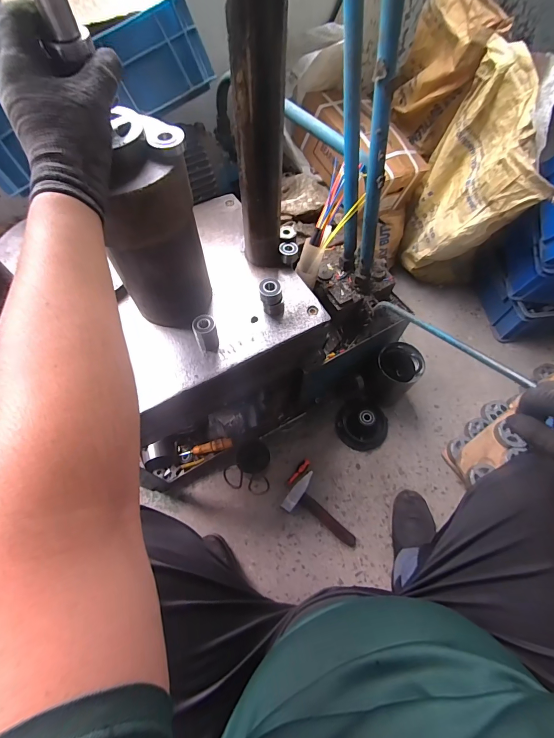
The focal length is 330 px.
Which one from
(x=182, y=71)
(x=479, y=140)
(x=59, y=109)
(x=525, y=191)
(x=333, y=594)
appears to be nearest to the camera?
(x=59, y=109)

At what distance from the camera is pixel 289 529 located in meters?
0.84

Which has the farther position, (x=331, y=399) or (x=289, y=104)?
(x=331, y=399)

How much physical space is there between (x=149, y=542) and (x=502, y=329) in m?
1.19

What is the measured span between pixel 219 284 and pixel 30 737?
1.886ft

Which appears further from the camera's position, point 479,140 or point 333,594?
point 479,140

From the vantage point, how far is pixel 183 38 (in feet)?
1.87

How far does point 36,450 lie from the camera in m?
0.17

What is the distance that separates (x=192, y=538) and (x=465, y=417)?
84.9cm

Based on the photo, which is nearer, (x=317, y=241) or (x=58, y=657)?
(x=58, y=657)

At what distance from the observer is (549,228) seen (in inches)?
33.70

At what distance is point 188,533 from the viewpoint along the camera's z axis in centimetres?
47.5

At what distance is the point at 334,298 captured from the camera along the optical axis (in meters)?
0.71

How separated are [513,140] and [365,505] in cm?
90.4

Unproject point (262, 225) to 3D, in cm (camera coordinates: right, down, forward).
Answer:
(-2.4, -23.9, 55.7)

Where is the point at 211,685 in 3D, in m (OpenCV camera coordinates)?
(-0.073, 0.355, 0.373)

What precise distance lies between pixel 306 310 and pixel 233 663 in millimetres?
506

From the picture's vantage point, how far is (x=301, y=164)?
101.6 centimetres

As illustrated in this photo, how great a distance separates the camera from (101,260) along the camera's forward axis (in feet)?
0.93

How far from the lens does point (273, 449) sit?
924 mm

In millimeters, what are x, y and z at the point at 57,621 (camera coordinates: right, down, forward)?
(-100, 115, 151)

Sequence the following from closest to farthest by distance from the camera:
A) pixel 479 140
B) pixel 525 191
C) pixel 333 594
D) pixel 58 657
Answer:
pixel 58 657, pixel 333 594, pixel 525 191, pixel 479 140

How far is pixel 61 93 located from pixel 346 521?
915 millimetres
